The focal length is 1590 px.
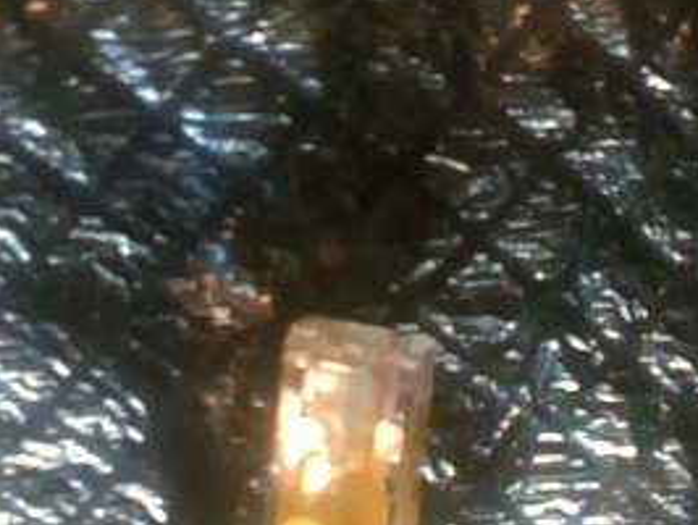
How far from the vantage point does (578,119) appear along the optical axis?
13.0cm

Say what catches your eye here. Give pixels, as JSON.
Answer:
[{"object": "clear plug", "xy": [355, 402]}]

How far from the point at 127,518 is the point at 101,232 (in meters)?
0.027

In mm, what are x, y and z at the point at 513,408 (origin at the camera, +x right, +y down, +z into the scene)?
(14, 13, 140)

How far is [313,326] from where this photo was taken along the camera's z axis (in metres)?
0.129

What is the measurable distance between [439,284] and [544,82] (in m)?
0.019

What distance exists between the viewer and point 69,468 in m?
0.134

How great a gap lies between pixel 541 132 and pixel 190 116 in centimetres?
2.9

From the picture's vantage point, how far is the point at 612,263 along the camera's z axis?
0.445 ft

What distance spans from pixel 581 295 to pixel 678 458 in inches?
0.80

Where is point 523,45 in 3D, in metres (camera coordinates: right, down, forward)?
(0.014, -0.017, 0.126)

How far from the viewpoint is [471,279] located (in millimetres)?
133

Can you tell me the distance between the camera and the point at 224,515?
0.139 metres

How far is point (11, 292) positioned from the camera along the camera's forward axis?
0.417 ft

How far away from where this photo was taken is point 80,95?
0.397 ft
